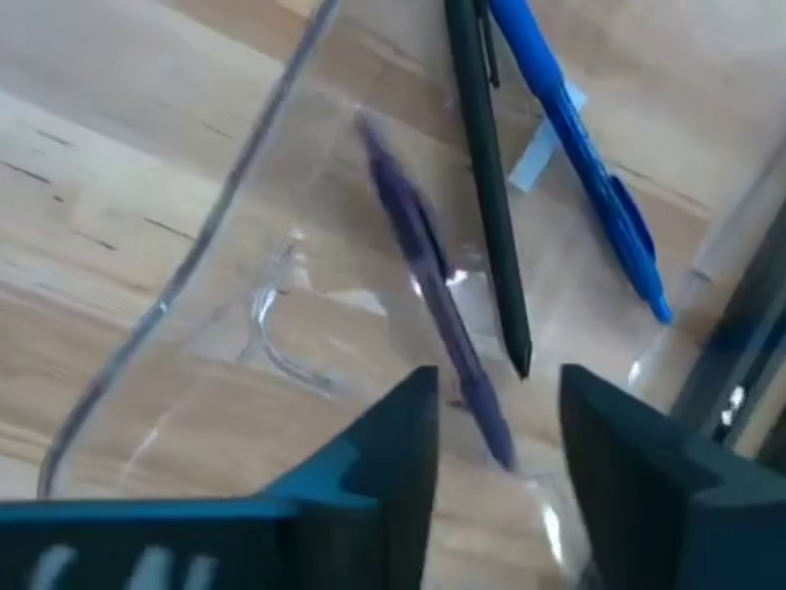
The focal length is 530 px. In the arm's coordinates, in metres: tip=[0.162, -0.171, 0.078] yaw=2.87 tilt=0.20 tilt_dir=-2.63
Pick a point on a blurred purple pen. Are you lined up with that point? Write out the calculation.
Blurred purple pen: pixel (431, 295)
Going straight down, the gripper lands at: (448, 291)
Gap right in the image: about -0.006 m
Gap up in the image: about -0.002 m
Image right, in the arm's axes = (cos(yaw), sin(yaw)) = (cos(2.87), sin(2.87)) = (-0.963, 0.268)
Image up, in the arm's axes = (-sin(yaw), cos(yaw)) = (-0.268, -0.963)
Move = gap right * image right + gap up * image up = -0.006 * (-0.963, 0.268) + (-0.002) * (-0.268, -0.963) = (0.006, 0.000) m
New position = tip + move = (0.162, -0.171) + (0.006, 0.000) = (0.168, -0.171) m
Distance to move = sqrt(0.006^2 + 0.000^2) = 0.006 m
Lined up (within 0.02 m)? 0.006 < 0.02, so yes
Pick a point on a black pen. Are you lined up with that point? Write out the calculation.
Black pen: pixel (485, 195)
Going straight down, the gripper lands at: (448, 291)
Gap right in the image: about 0.013 m
Gap up in the image: about 0.036 m
Image right, in the arm's axes = (cos(yaw), sin(yaw)) = (cos(2.87), sin(2.87)) = (-0.963, 0.268)
Image up, in the arm's axes = (-sin(yaw), cos(yaw)) = (-0.268, -0.963)
Move = gap right * image right + gap up * image up = 0.013 * (-0.963, 0.268) + 0.036 * (-0.268, -0.963) = (-0.022, -0.031) m
New position = tip + move = (0.162, -0.171) + (-0.022, -0.031) = (0.140, -0.202) m
Distance to move = sqrt((-0.022)^2 + (-0.031)^2) = 0.038 m
Lined up (within 0.02 m)? 0.038 >= 0.02, so no
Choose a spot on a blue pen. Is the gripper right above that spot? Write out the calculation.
Blue pen: pixel (587, 164)
Going straight down, the gripper lands at: (448, 291)
Gap right in the image: about 0.049 m
Gap up in the image: about 0.046 m
Image right, in the arm's axes = (cos(yaw), sin(yaw)) = (cos(2.87), sin(2.87)) = (-0.963, 0.268)
Image up, in the arm's axes = (-sin(yaw), cos(yaw)) = (-0.268, -0.963)
Move = gap right * image right + gap up * image up = 0.049 * (-0.963, 0.268) + 0.046 * (-0.268, -0.963) = (-0.060, -0.031) m
New position = tip + move = (0.162, -0.171) + (-0.060, -0.031) = (0.102, -0.202) m
Distance to move = sqrt((-0.060)^2 + (-0.031)^2) = 0.068 m
Lined up (within 0.02 m)? 0.068 >= 0.02, so no
